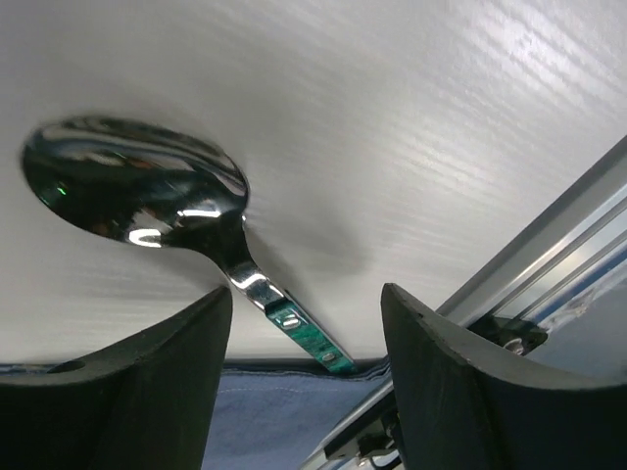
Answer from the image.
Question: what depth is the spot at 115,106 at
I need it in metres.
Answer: 0.089

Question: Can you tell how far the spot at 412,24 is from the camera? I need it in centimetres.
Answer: 9.5

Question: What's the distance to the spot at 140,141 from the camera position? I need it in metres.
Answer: 0.092

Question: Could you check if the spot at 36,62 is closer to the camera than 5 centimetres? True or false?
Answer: false

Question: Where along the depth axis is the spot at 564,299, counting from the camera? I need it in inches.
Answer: 9.1

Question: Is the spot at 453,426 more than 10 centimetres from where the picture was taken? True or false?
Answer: false

